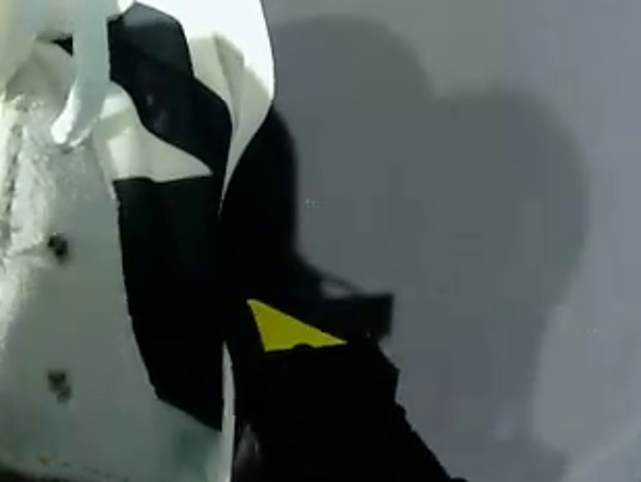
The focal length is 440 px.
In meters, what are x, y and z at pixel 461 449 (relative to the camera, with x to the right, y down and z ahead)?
(0.069, 0.096, 0.179)

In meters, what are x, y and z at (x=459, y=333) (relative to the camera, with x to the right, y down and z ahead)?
(0.056, 0.038, 0.166)

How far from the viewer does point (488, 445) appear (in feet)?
0.60

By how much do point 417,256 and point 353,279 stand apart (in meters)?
0.03

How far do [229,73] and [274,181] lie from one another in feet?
0.12

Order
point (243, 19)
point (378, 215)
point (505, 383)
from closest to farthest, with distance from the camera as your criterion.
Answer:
point (243, 19), point (378, 215), point (505, 383)

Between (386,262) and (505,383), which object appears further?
(505,383)

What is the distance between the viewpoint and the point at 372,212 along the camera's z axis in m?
0.15

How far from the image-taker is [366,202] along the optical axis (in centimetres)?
15.0

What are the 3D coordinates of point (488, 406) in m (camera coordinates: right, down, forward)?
(0.078, 0.075, 0.177)

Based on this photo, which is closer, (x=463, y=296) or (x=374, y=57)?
(x=374, y=57)

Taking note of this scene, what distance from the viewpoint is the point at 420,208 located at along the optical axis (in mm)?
154

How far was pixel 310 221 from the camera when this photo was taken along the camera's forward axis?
147 mm

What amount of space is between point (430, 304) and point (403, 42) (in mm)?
94

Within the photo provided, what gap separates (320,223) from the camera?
0.485 ft

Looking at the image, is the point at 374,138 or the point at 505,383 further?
the point at 505,383

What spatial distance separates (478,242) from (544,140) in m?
0.05

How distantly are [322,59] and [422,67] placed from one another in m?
0.04

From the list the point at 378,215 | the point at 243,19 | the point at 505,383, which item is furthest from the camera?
the point at 505,383

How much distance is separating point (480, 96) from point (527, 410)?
14.2cm

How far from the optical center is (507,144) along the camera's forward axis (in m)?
0.16

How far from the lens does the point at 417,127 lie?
14.9cm

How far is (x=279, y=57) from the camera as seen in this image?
0.14 m
